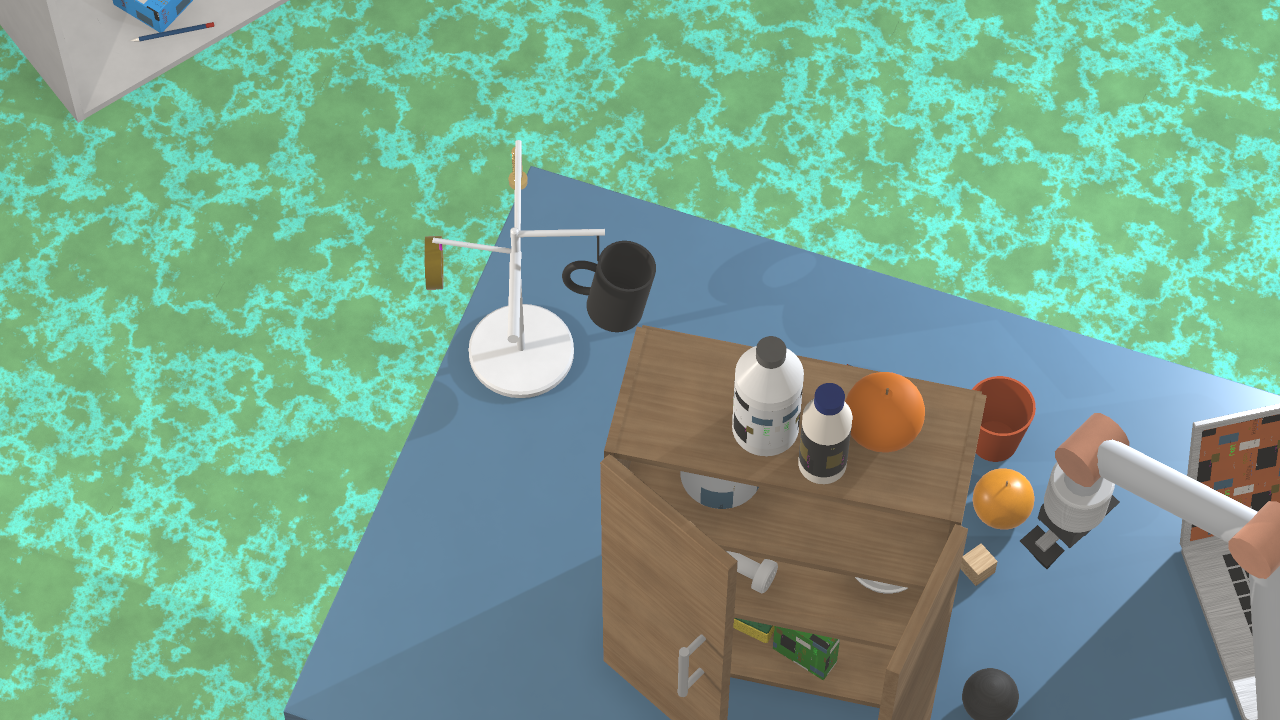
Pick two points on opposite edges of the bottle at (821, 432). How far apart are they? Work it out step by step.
Real span: about 4.9 cm
Endpoints: (801, 431), (849, 435)
Span in the image = sqrt((849 - 801)^2 + (435 - 431)^2) = 48 px
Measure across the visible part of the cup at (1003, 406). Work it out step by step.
Real span: about 9.7 cm
Endpoints: (1002, 376), (1007, 458)
Span in the image = sqrt((1007 - 1002)^2 + (458 - 376)^2) = 82 px
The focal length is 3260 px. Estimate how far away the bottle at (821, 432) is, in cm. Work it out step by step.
Depth = focal length * real span / span in the image = 3260 * 4.9 / 48 = 332.8 cm
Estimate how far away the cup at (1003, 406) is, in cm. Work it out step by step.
Depth = focal length * real span / span in the image = 3260 * 9.7 / 82 = 385.6 cm
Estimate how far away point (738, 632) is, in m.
3.768
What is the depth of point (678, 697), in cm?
365.2
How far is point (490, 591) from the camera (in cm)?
380.6
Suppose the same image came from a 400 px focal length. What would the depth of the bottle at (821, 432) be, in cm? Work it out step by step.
Depth = focal length * real span / span in the image = 400 * 4.9 / 48 = 40.8 cm
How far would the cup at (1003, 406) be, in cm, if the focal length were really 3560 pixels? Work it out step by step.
Depth = focal length * real span / span in the image = 3560 * 9.7 / 82 = 421.1 cm
